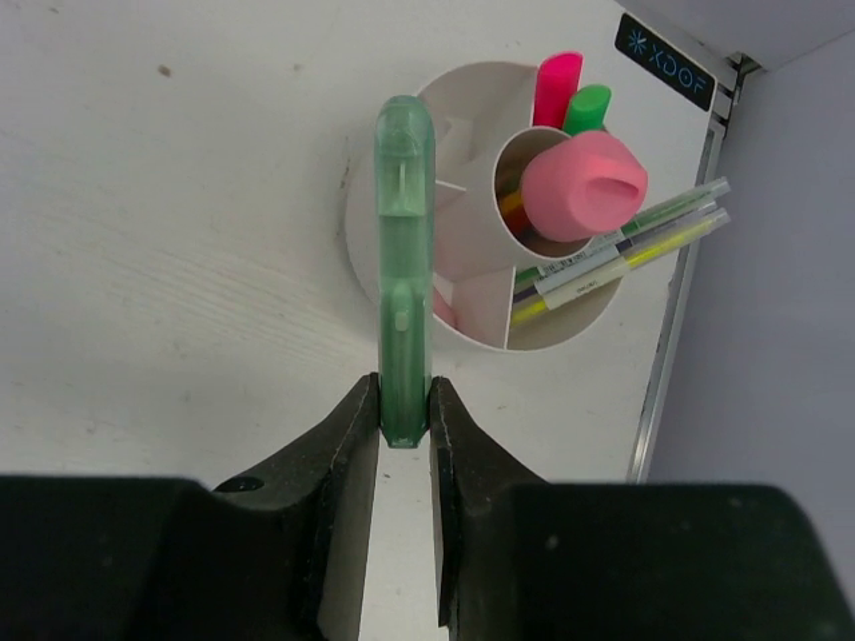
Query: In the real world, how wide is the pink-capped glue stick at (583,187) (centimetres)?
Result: Close to 5 centimeters.
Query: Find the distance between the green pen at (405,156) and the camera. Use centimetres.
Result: Estimated at 10 centimeters.
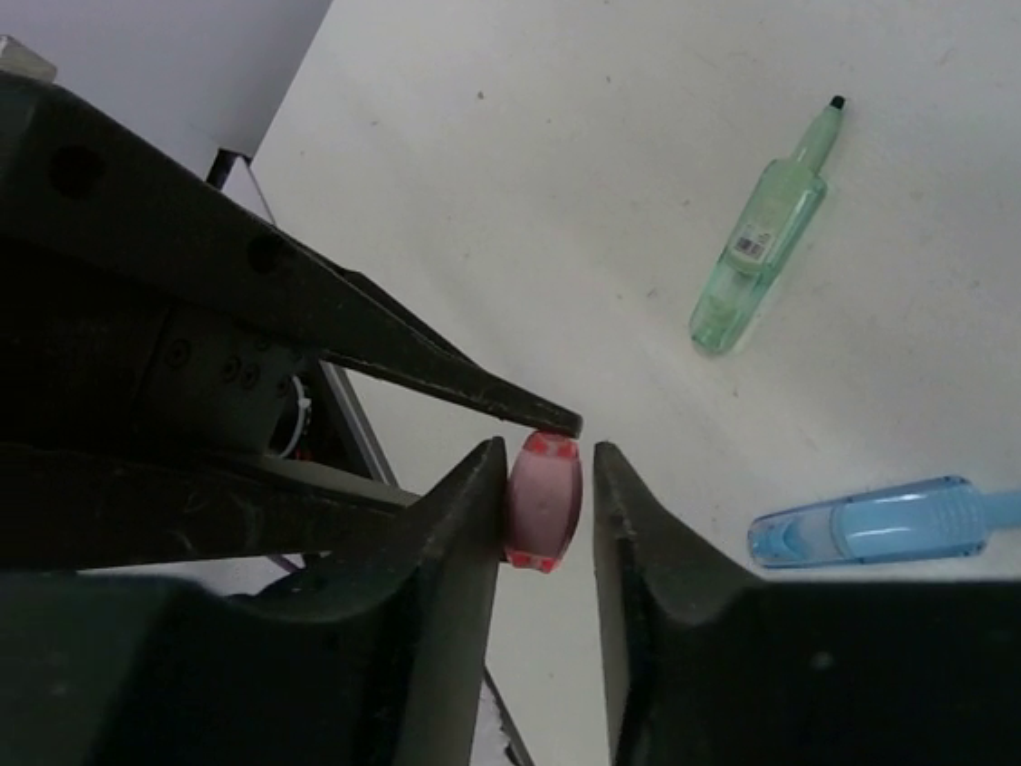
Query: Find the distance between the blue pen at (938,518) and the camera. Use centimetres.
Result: Estimated at 24 centimeters.
